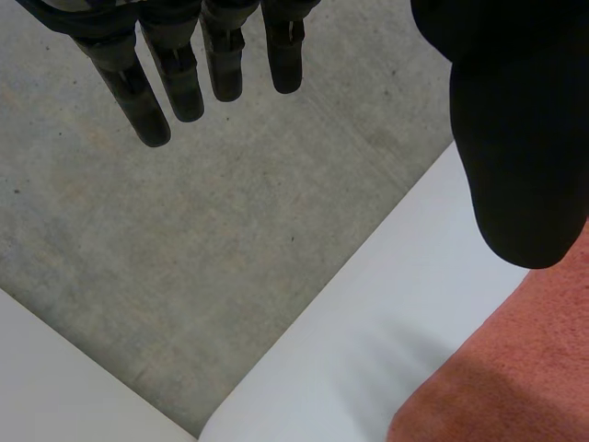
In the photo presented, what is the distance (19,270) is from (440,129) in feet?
2.460

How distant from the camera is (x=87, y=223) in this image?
1.871 ft

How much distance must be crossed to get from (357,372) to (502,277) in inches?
6.68

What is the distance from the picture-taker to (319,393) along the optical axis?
403 millimetres

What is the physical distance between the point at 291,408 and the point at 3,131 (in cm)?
57.9

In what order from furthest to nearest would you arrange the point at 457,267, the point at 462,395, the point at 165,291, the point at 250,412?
the point at 165,291 → the point at 250,412 → the point at 457,267 → the point at 462,395

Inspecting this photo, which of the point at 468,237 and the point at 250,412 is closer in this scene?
the point at 468,237

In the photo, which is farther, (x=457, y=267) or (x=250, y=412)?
(x=250, y=412)

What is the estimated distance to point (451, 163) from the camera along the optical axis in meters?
0.596

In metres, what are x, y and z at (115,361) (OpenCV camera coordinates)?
(-0.294, 0.225, 0.587)

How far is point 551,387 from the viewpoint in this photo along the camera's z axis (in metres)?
0.213

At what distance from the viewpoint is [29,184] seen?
1.814ft

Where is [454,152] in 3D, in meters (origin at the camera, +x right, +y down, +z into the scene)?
(0.276, -0.125, 0.627)

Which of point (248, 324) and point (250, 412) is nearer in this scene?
point (250, 412)

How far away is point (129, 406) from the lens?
54.6 cm

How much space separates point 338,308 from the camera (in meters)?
0.530

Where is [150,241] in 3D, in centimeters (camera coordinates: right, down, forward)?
(-23.7, 2.9, 58.8)

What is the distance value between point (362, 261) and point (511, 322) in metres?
0.330

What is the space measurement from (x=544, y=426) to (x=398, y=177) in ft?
1.649

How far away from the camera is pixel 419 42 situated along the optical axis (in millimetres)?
657

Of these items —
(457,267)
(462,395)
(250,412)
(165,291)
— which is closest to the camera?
(462,395)

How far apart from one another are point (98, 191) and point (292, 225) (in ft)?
1.043

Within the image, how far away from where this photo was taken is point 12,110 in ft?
1.786
